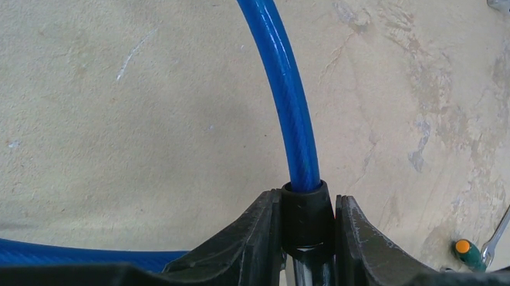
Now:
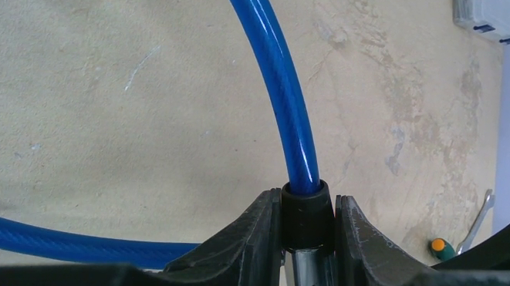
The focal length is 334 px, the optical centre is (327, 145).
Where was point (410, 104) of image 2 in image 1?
[437, 94]
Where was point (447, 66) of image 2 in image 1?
[479, 52]
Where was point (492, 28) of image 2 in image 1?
out of view
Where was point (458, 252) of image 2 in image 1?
[483, 253]
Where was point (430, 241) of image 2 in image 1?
[453, 242]
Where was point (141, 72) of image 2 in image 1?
[136, 59]
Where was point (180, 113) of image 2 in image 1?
[181, 105]
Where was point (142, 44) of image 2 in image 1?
[136, 26]
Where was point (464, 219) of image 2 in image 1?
[491, 217]
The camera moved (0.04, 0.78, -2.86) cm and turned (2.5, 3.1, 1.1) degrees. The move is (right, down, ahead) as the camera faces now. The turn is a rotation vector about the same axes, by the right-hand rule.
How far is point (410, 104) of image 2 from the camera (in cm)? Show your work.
Same point in image 1: (437, 94)
Lens distortion: small
Corrected for the turn = (437, 94) rotated by (-2.5, -3.1, -1.1) degrees = (416, 108)
Disparity in x = 416 − 410 = 6 px, too small to triangulate
Estimated depth ≈ 42.3 cm
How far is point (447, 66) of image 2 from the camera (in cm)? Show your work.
Same point in image 1: (479, 52)
Lens distortion: small
Corrected for the turn = (479, 52) rotated by (-2.5, -3.1, -1.1) degrees = (455, 67)
Disparity in x = 455 − 447 = 8 px, too small to triangulate
Estimated depth ≈ 49.8 cm
